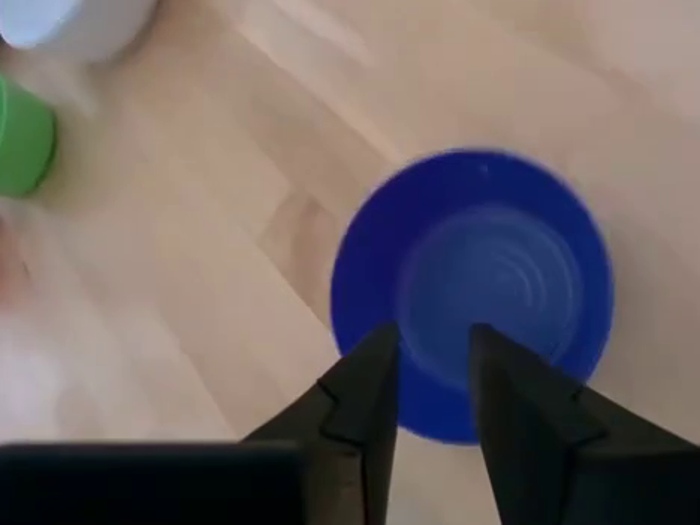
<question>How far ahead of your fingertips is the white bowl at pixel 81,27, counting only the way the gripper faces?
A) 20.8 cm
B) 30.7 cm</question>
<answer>B</answer>
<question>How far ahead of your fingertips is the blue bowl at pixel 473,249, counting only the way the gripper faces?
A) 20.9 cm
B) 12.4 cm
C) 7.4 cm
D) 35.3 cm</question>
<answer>B</answer>
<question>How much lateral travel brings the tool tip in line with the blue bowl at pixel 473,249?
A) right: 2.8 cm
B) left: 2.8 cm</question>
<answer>A</answer>
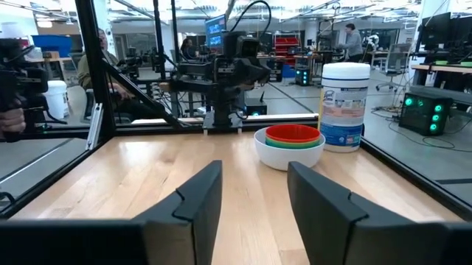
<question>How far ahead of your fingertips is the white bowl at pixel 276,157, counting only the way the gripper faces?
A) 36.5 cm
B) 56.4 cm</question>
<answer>A</answer>
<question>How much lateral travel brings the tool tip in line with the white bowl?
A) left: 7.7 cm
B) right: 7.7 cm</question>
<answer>B</answer>
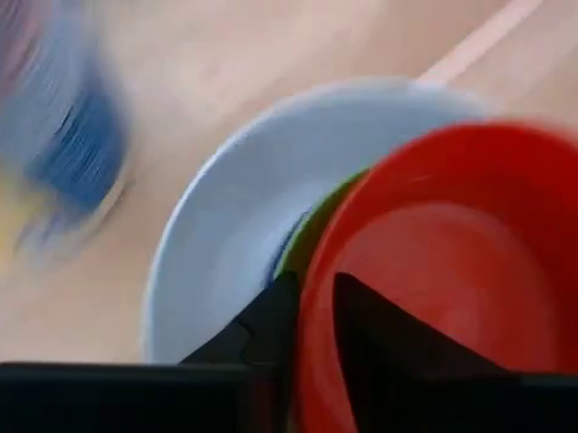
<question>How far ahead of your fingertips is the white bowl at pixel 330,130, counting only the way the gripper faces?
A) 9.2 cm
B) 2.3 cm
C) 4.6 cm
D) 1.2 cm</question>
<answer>A</answer>
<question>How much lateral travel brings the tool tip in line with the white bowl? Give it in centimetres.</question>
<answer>Right: 1.5 cm</answer>
